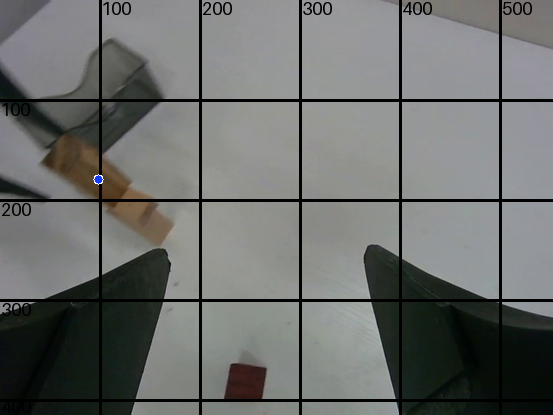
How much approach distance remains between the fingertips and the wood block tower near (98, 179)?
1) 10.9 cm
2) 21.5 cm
1) 10.9 cm
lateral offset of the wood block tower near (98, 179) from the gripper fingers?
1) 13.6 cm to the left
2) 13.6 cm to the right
1) 13.6 cm to the left
